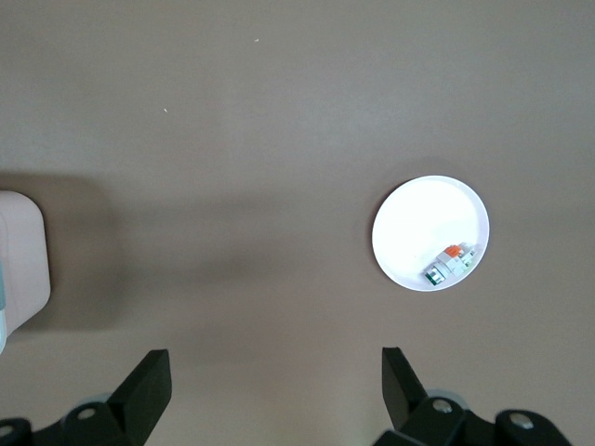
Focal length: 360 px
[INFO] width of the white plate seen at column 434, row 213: 18.5 cm
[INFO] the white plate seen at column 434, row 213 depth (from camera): 56.5 cm
